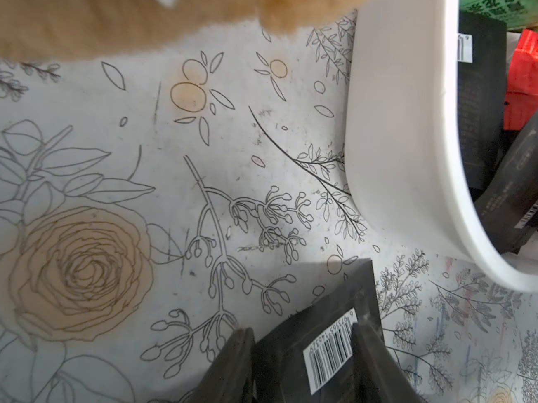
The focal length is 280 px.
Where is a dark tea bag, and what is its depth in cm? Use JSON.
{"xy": [482, 31], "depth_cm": 14.6}
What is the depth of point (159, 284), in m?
0.10
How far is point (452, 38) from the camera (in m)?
0.08
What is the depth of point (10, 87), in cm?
8.2
